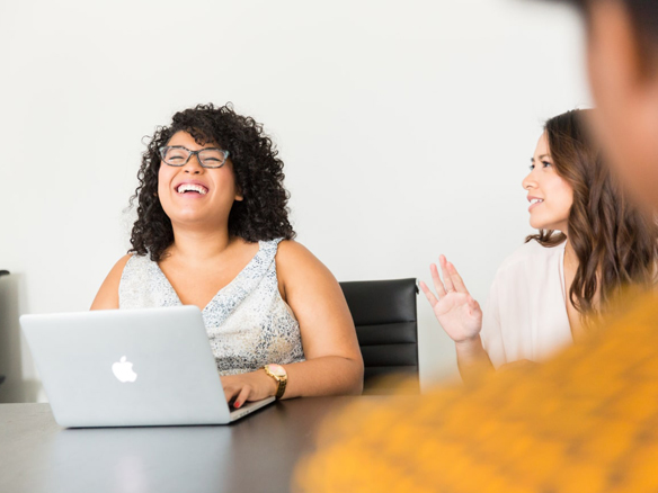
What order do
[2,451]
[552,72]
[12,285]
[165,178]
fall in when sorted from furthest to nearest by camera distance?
[12,285] > [552,72] > [165,178] > [2,451]

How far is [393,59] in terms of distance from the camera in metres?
3.10

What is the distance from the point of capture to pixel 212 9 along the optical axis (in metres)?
3.38

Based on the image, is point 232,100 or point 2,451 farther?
point 232,100

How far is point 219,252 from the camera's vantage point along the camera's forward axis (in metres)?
2.08

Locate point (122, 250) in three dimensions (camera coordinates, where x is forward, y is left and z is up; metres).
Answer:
(3.42, 1.00, -0.02)

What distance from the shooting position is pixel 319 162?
10.4 ft

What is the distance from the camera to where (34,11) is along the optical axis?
363cm

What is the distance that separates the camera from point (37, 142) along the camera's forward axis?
3.58 meters

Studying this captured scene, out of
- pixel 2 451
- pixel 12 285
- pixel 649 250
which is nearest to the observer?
pixel 2 451

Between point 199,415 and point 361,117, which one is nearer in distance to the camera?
point 199,415

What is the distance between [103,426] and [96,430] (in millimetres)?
27

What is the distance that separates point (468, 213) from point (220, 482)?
89.1 inches

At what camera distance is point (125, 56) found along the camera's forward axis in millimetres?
3493

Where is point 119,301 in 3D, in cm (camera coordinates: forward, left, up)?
(200, 59, -15)

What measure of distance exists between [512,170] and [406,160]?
0.45m

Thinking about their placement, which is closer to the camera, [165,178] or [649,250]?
[649,250]

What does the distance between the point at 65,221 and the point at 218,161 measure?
5.74ft

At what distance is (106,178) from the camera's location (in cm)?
346

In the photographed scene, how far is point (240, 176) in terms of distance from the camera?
212 cm

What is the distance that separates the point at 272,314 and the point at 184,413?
65 cm

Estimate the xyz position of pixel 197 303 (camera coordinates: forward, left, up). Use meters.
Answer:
(1.95, 0.36, -0.16)

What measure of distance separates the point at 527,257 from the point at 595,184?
1.15 ft
